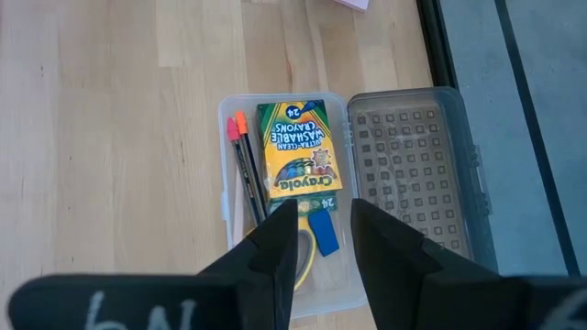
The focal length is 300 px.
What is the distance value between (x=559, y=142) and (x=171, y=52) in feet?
6.009

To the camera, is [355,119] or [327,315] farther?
[355,119]

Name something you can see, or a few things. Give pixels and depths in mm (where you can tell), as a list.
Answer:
- clear case (329, 287)
- crayon box (298, 150): 294 mm
- blue block (323, 232): 306 mm
- yellow scissors handle (301, 257)

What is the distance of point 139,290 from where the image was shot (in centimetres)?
3.2

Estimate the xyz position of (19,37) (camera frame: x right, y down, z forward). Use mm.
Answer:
(-274, -127, 293)

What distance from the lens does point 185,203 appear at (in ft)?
0.978

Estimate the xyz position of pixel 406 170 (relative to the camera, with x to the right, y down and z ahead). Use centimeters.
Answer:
(13.4, 0.8, 34.7)

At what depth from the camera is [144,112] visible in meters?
0.306

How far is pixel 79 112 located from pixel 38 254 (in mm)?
138

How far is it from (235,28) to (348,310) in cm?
34.1

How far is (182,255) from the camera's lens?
28.9 centimetres

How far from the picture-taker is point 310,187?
0.286 metres

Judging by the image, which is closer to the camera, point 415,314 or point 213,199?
point 415,314

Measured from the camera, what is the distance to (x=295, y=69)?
0.353 m

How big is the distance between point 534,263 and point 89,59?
171.7 centimetres

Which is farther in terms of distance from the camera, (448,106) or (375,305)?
(448,106)

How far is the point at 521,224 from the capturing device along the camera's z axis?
1313 mm

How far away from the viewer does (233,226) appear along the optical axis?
0.992 ft
